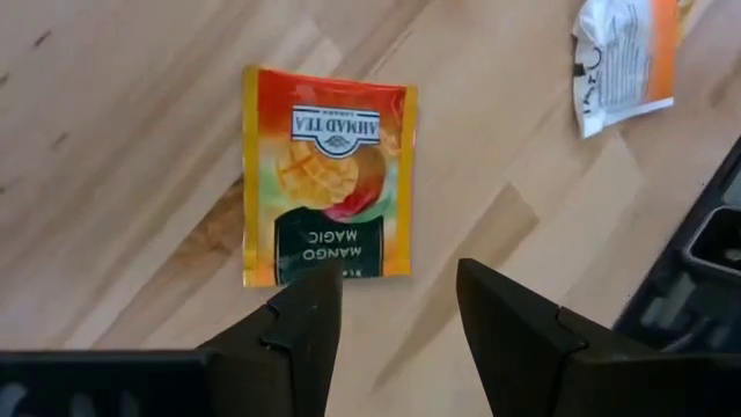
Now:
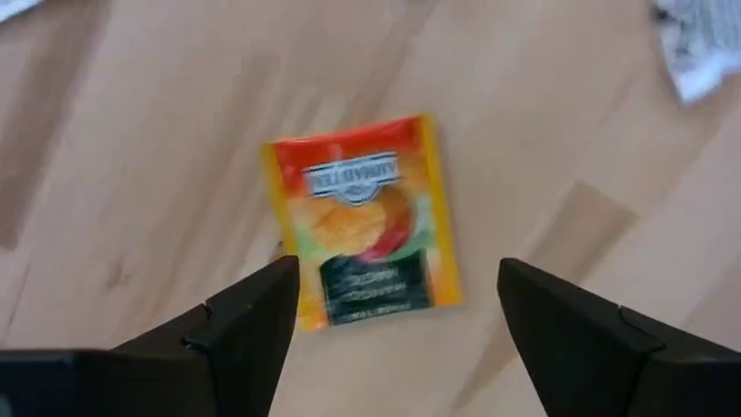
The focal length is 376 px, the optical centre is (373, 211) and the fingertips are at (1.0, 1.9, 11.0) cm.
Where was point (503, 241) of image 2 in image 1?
[446, 224]
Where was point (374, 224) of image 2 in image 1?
[345, 182]
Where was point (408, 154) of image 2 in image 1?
[389, 120]
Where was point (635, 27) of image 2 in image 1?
[559, 73]
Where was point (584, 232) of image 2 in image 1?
[504, 226]
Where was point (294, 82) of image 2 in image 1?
[297, 13]
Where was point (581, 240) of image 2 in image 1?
[501, 233]
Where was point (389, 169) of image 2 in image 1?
[370, 130]
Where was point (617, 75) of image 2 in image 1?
[546, 104]
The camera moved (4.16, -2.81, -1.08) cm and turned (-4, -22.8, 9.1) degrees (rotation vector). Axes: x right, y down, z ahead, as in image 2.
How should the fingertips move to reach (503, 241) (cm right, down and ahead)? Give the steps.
In image 1: (446, 224)
Lens distortion: small
Without the rotation = (446, 224) rotated by (4, 22.8, -9.1) degrees = (623, 170)
Parallax in x = 623 - 503 = 120 px
Pixels from centre = 623 - 373 = 250 px
Depth = (focal length * move right - pixels from centre * move ahead) / parallax = (376 * 4.16 - 250 * (-1.08)) / 120 = (1564.16 - (-270)) / 120 = 1834.16 / 120 = 15.3 cm
Right of the camera = (x - centre x) * depth / focal length = (503 - 373) * 15.3 / 376 = 5.3 cm
Down from the camera = (y - centre y) * depth / focal length = (241 - 211) * 15.3 / 376 = 1.2 cm
Offset = (right, down, depth) - fingertips = (5.3, 1.2, 15.3) - (1.0, 1.9, 11.0) = (4.3, -0.7, 4.3) cm
Between the fingers? no
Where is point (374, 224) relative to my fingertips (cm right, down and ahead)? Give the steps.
In image 1: (345, 182)
Lens distortion: small
Without the rotation = (345, 182) rotated by (4, 22.8, -9.1) degrees = (492, 146)
Parallax in x = 492 - 374 = 118 px
Pixels from centre = 492 - 373 = 119 px
Depth = (focal length * move right - pixels from centre * move ahead) / parallax = (376 * 4.16 - 119 * (-1.08)) / 118 = (1564.16 - (-128.52)) / 118 = 1692.68 / 118 = 14.3 cm
Right of the camera = (x - centre x) * depth / focal length = (374 - 373) * 14.3 / 376 = 0.0 cm
Down from the camera = (y - centre y) * depth / focal length = (224 - 211) * 14.3 / 376 = 0.5 cm
Offset = (right, down, depth) - fingertips = (0.0, 0.5, 14.3) - (1.0, 1.9, 11.0) = (-1.0, -1.4, 3.3) cm
Between the fingers? no
